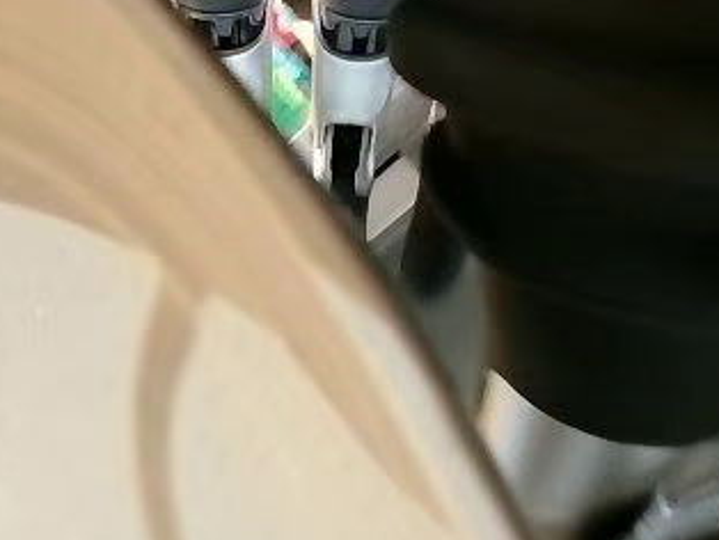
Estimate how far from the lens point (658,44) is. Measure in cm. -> ~5.4 centimetres
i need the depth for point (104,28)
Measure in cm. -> ~7.2 centimetres
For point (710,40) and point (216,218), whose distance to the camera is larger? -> point (216,218)
